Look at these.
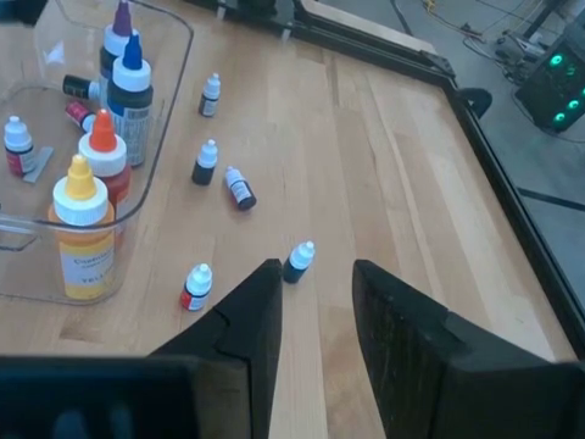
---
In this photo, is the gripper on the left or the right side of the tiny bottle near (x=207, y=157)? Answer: right
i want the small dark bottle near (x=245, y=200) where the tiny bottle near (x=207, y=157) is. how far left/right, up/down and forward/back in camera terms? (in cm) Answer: left by 3.3 cm / up by 3.8 cm / back by 0.6 cm
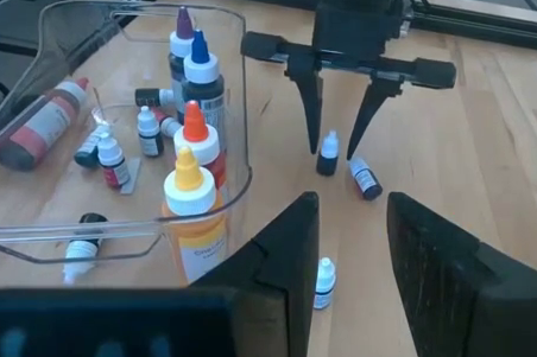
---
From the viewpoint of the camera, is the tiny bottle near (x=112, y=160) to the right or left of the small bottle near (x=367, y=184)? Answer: left
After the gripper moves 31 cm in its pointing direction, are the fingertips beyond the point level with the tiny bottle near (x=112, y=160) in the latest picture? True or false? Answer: true
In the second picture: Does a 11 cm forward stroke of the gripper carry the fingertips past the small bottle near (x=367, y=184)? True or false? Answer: false
